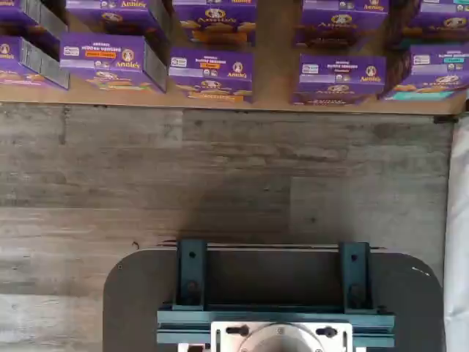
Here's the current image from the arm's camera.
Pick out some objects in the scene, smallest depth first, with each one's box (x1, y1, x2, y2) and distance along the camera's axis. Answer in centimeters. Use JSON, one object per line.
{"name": "purple snack box", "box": [383, 45, 469, 101], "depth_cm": 71.6}
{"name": "purple snack box", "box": [292, 54, 385, 106], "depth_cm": 71.8}
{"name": "purple snack box", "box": [169, 48, 254, 102], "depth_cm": 72.5}
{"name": "purple snack box", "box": [60, 33, 167, 92], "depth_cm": 72.7}
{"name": "purple snack box", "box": [0, 36, 69, 89], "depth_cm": 74.6}
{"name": "purple snack box", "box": [387, 0, 469, 45], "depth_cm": 75.4}
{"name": "purple snack box", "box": [295, 0, 389, 47], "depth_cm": 77.1}
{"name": "purple snack box", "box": [0, 0, 68, 59], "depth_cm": 79.1}
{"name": "purple snack box", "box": [173, 0, 257, 45], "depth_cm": 79.4}

